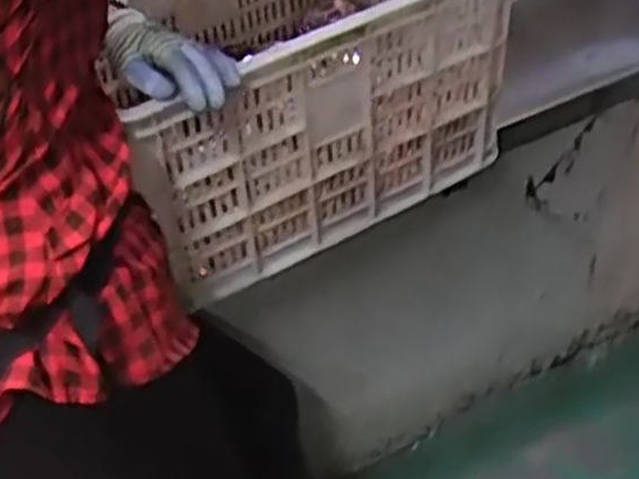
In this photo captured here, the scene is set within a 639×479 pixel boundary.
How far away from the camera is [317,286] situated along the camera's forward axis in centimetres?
113.3

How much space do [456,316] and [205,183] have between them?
54.4cm

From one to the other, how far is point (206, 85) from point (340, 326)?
0.501 metres

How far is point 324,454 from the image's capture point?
1.354 meters

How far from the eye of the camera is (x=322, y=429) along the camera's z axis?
132.9cm

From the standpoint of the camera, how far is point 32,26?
2.244 feet

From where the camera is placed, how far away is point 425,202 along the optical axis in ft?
3.571

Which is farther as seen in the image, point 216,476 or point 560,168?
point 560,168

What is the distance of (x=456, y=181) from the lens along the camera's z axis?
1.060 metres

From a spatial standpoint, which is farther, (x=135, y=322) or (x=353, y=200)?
(x=353, y=200)

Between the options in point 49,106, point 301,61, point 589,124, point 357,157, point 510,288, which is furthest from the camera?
point 510,288

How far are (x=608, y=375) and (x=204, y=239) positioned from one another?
823 millimetres

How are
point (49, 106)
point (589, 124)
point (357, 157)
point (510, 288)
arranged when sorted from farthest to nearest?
point (510, 288)
point (589, 124)
point (357, 157)
point (49, 106)

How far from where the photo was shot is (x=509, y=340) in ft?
4.563

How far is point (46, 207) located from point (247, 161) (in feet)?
0.898

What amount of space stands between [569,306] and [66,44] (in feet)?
3.094

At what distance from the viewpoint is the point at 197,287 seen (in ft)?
3.216

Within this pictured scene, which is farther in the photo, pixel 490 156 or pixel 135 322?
pixel 490 156

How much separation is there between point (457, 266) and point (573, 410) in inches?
15.30

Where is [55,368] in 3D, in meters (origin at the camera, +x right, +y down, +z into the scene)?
(-0.212, 0.104, 0.706)

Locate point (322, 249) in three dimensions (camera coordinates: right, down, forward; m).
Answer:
(0.004, 0.012, 1.042)

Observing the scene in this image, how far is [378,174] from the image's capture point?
3.330 feet

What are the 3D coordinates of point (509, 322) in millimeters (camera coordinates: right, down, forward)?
(286, 126, 1379)
